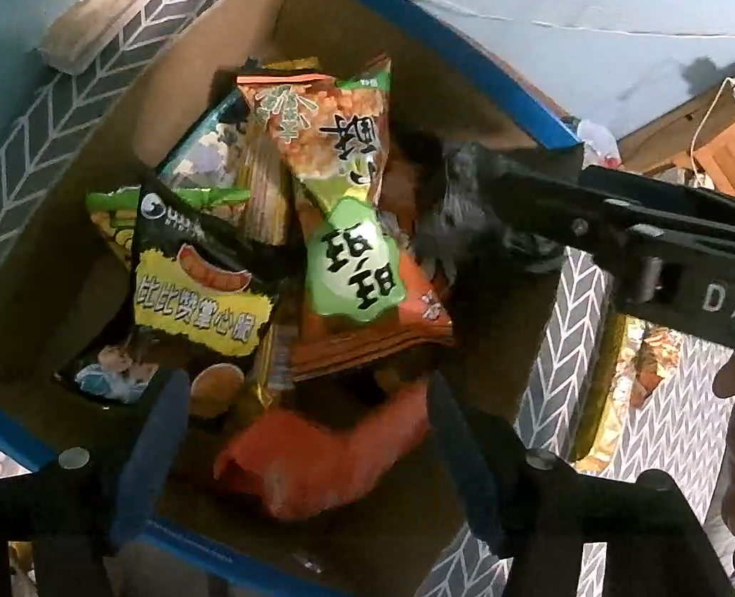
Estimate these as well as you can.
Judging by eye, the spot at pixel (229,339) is 17.4 centimetres from the camera.
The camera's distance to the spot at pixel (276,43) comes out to 28.2 centimetres.
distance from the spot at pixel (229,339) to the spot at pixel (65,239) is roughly 9.3 centimetres
